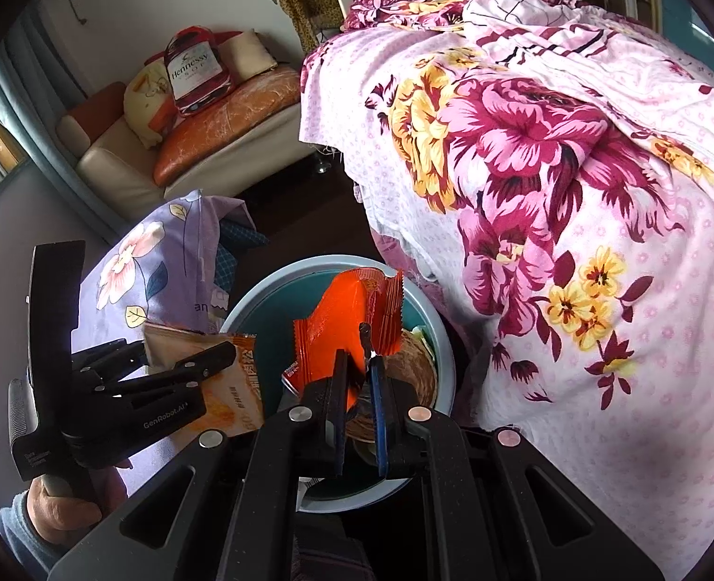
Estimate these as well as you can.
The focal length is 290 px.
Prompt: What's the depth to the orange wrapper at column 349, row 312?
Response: 11.9cm

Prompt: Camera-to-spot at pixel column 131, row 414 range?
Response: 9.2cm

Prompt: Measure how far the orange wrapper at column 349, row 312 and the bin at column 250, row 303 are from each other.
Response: 20.4cm

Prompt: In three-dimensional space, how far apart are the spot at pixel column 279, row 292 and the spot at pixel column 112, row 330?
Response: 23.0cm

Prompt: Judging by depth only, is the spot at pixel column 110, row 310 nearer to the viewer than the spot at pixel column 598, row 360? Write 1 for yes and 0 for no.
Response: 0

